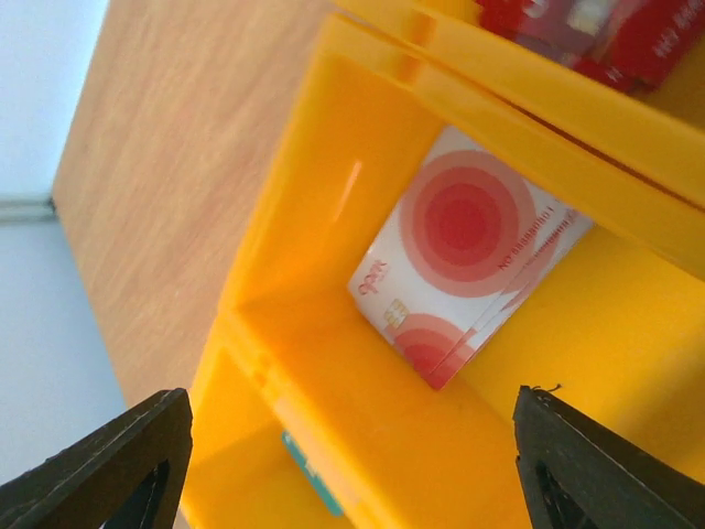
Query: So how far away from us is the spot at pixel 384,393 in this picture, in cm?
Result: 17
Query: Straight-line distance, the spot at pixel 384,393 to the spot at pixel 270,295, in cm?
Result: 6
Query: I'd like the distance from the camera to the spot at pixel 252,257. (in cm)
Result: 16
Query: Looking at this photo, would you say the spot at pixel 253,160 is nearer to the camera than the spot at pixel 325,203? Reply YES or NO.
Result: NO
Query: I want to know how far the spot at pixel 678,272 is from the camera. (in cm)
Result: 14
